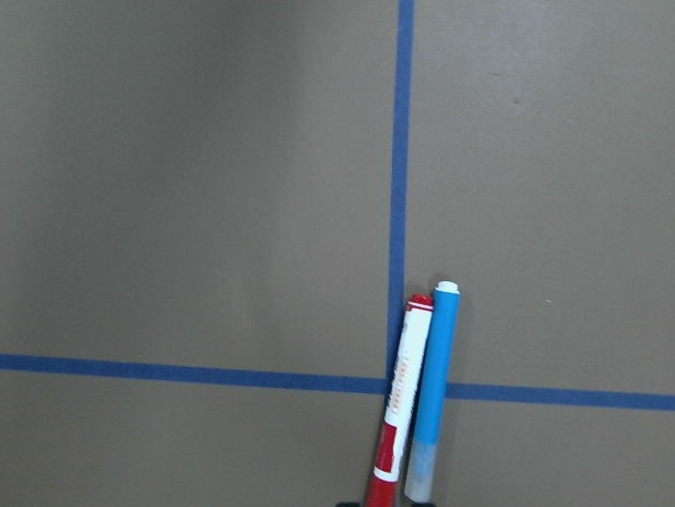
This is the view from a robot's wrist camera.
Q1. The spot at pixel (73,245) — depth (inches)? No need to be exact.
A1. 12 inches

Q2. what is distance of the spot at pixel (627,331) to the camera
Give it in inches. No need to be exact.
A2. 12 inches

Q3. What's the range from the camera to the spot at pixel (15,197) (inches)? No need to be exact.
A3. 13 inches

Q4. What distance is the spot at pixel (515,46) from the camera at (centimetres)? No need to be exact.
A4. 31 centimetres

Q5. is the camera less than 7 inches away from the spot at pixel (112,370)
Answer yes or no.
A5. No

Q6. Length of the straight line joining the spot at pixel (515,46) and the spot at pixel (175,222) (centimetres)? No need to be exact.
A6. 23 centimetres

